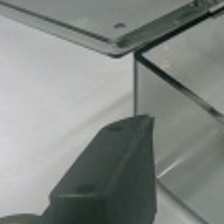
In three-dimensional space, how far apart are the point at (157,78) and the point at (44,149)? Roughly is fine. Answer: 0.06m.
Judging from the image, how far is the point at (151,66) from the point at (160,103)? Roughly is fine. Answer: 0.01m.
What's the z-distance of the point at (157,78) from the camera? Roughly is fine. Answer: 0.11m.
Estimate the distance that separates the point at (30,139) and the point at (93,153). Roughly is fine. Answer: 0.07m.
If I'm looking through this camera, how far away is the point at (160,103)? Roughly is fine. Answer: 0.12m.
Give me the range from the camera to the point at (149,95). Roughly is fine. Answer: 0.12m.
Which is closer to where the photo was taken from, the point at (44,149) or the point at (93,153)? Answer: The point at (93,153).
